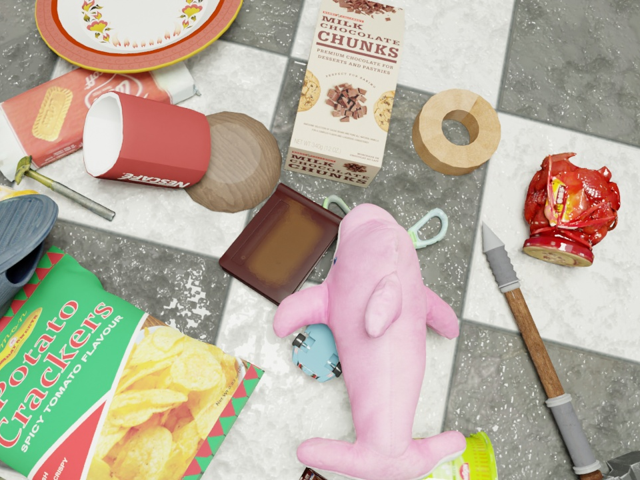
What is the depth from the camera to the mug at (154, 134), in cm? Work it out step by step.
Opposite edges: (82, 141), (211, 141)
True size parallel to the image plane ≈ 13.0 cm
Size in pixels = 211 - 82 = 129 px
Focal length ≈ 610 px
Distance from the camera = focal length × true size / size in pixels = 610 × 13.0 / 129 = 61.5 cm
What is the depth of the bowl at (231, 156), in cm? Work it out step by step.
Opposite edges: (233, 112), (233, 213)
True size parallel to the image plane ≈ 10.9 cm
Size in pixels = 213 - 112 = 101 px
Distance from the camera = focal length × true size / size in pixels = 610 × 10.9 / 101 = 65.8 cm
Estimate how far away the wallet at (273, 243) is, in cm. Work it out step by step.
Opposite edges: (313, 201), (249, 286)
True size parallel to the image plane ≈ 11.2 cm
Size in pixels = √((313 - 249)² + (286 - 201)²) = 106 px
Distance from the camera = focal length × true size / size in pixels = 610 × 11.2 / 106 = 64.5 cm
